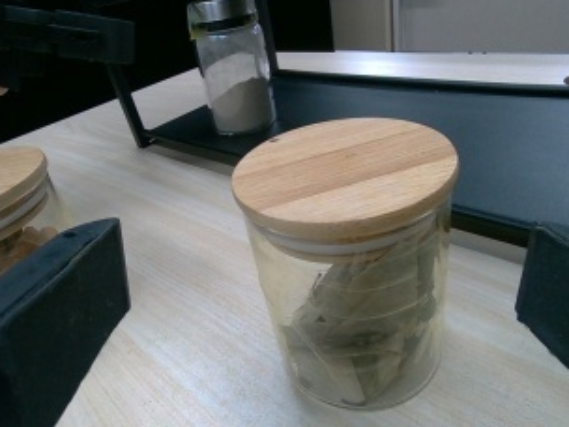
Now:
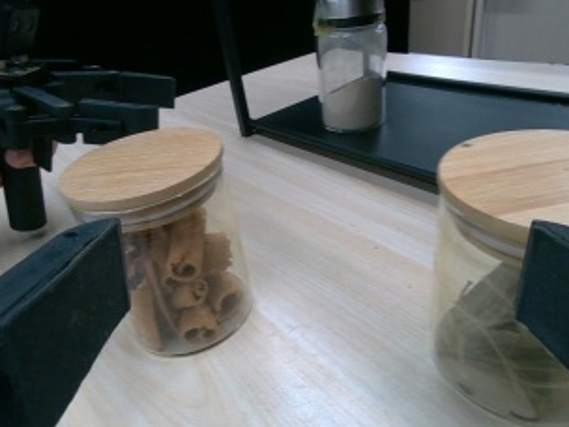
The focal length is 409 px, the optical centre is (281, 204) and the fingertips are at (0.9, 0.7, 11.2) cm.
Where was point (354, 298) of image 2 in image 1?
[221, 302]
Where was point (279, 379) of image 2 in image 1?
[127, 397]
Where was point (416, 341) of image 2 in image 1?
[268, 340]
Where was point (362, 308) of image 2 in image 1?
[222, 312]
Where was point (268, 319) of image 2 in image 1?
[128, 335]
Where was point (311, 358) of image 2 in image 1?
[163, 371]
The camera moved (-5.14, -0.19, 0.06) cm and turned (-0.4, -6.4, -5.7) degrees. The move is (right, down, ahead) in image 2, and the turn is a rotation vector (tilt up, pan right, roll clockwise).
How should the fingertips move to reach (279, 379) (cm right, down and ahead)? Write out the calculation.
In image 1: (127, 397)
Lens distortion: small
Without the rotation = (127, 397) rotated by (0.4, 6.4, 5.7) degrees = (160, 373)
Shift in x = 160 - 279 = -119 px
Pixels from centre = 160 - 281 = -121 px
Depth = (focal length * move right - pixels from centre * move ahead) / shift = (409 * (-5.14) - (-121) * 0.06) / (-119) = (-2102.26 - (-7.26)) / (-119) = -2095 / (-119) = 17.6 cm
Right of the camera = (x - centre x) * depth / focal length = (279 - 281) * 17.6 / 409 = -0.1 cm
Down from the camera = (y - centre y) * depth / focal length = (379 - 204) * 17.6 / 409 = 7.5 cm
Offset = (right, down, depth) - fingertips = (-0.1, 7.5, 17.6) - (0.9, 0.7, 11.2) = (-1.0, 6.8, 6.4) cm
Would closing now pinch that exact spot? no
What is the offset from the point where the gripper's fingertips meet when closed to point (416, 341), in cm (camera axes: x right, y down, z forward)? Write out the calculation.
In image 1: (268, 340)
Lens distortion: small
Without the rotation = (268, 340) rotated by (0.4, 6.4, 5.7) degrees = (300, 337)
Shift in x = 300 - 416 = -116 px
Pixels from centre = 300 - 281 = 19 px
Depth = (focal length * move right - pixels from centre * move ahead) / shift = (409 * (-5.14) - 19 * 0.06) / (-116) = (-2102.26 - 1.14) / (-116) = -2103.4 / (-116) = 18.1 cm
Right of the camera = (x - centre x) * depth / focal length = (416 - 281) * 18.1 / 409 = 6.0 cm
Down from the camera = (y - centre y) * depth / focal length = (341 - 204) * 18.1 / 409 = 6.1 cm
Offset = (right, down, depth) - fingertips = (6.0, 6.1, 18.1) - (0.9, 0.7, 11.2) = (5.1, 5.4, 6.9) cm
Would closing now pinch that exact spot? no
